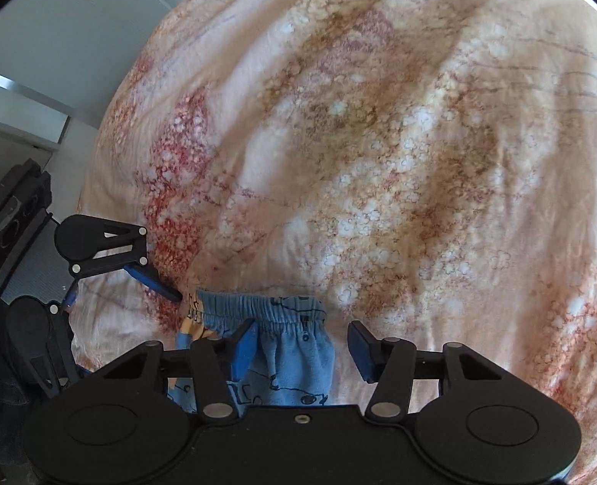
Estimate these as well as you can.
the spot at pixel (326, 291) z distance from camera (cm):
16.5
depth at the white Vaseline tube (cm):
not found
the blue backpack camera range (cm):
can't see any blue backpack
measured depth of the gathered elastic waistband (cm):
14.2
